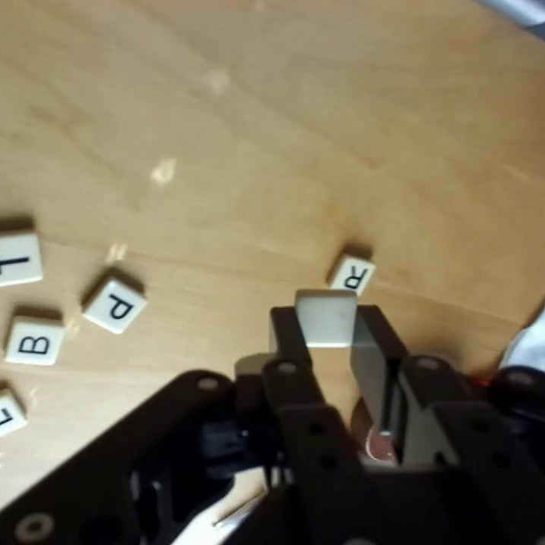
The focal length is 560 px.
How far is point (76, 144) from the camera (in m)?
0.18
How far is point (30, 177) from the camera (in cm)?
17.9
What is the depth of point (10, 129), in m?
0.17
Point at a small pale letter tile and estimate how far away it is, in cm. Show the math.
Position in the image: (327, 316)
Edge pixels: (326, 289), (326, 347)
Size in pixels = 347 − 289 = 58 px
Physical size ≈ 1.8 cm
Depth = focal length × physical size / size in pixels = 560 × 1.8 / 58 = 17.4 cm
